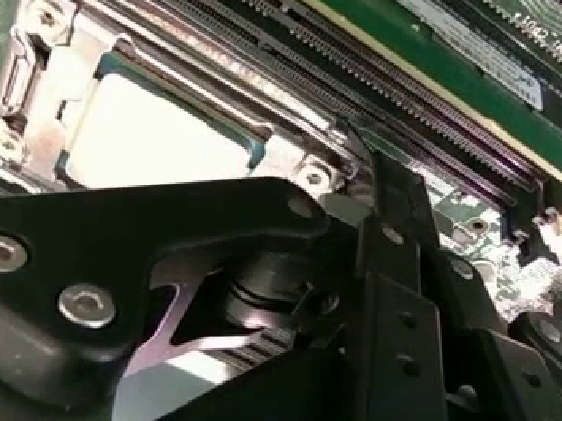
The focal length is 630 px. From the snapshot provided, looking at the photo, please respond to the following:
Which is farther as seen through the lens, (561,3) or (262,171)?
(262,171)

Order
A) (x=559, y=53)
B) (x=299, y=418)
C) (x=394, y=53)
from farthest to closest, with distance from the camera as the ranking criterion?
(x=559, y=53), (x=394, y=53), (x=299, y=418)

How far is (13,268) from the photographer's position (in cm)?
7.7

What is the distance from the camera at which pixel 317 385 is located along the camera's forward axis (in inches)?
3.10

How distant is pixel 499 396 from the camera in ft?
0.267

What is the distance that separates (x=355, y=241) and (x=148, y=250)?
4.2cm

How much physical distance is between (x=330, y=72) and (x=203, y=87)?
3.0 cm

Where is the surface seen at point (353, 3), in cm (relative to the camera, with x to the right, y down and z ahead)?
(1.1, -3.2, 9.7)

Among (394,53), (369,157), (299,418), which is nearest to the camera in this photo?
(299,418)

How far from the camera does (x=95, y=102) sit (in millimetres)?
153

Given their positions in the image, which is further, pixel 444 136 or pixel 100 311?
pixel 444 136

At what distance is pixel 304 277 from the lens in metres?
0.111

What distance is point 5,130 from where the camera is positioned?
0.560ft

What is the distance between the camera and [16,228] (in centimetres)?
8.2

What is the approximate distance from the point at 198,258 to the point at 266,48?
5.8 centimetres

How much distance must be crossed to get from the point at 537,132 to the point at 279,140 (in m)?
0.063

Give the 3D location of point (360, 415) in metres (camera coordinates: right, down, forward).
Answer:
(0.009, 0.023, 0.068)

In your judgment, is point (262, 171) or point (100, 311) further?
point (262, 171)

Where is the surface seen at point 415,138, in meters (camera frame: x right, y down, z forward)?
(0.031, -0.016, 0.143)

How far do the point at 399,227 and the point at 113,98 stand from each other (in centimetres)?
7.5

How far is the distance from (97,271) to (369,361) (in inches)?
1.42

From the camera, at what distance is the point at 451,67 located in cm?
10.3

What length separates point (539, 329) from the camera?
0.358ft
